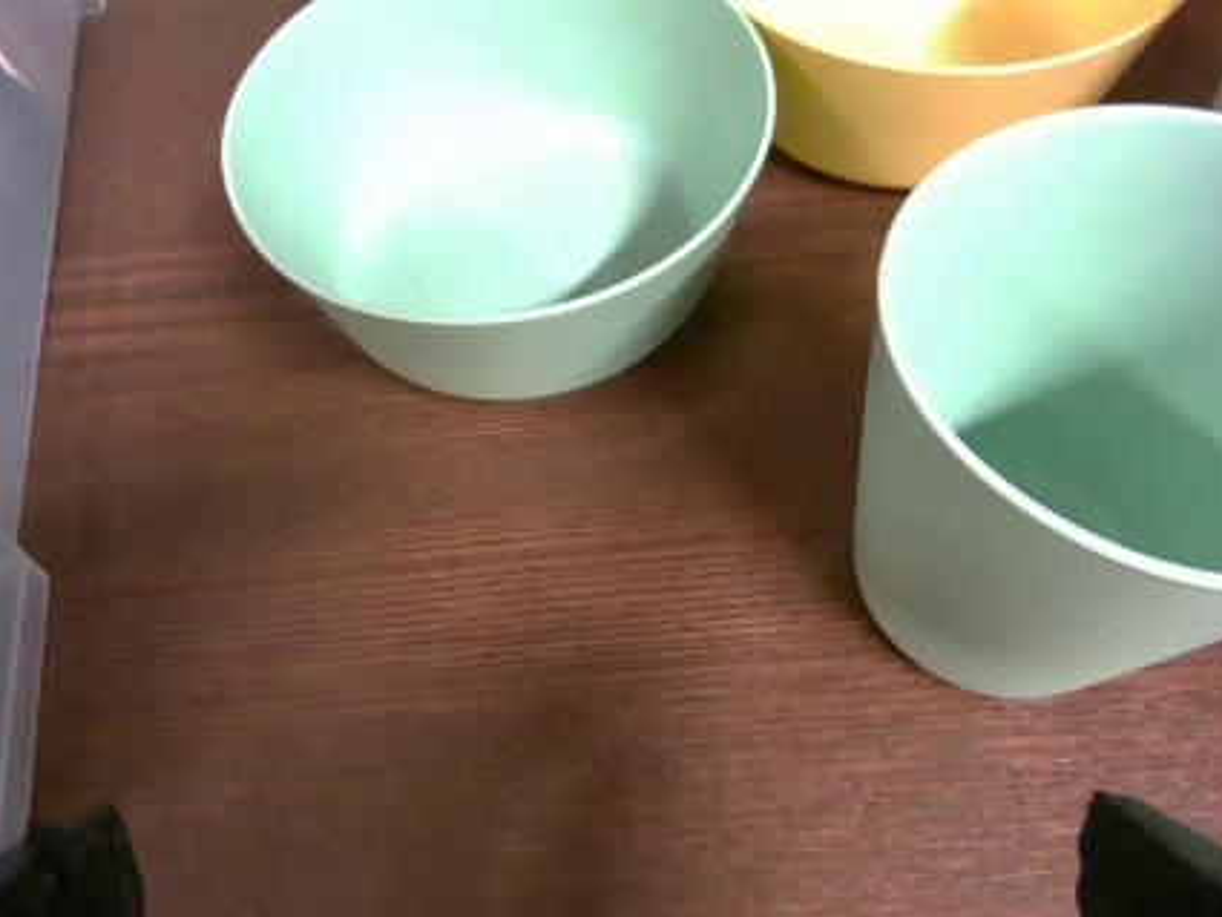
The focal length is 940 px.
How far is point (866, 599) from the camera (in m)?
0.187
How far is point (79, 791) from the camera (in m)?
0.189
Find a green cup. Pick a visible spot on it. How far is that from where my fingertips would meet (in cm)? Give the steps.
Where the fingertips would meet: at (581, 856), depth ≈ 9.5 cm
Green cup: at (1188, 432), depth ≈ 16.6 cm
Forward = object depth - fingertip depth = 16.6 - 9.5 = 7.1 cm
Right of the fingertips ≈ 10.9 cm
Down from the fingertips ≈ -4.9 cm
Straight-line distance = √(forward² + right² + down²) = √(7.1² + 10.9² + (-4.9)²) = 13.9 cm
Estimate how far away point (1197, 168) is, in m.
0.137
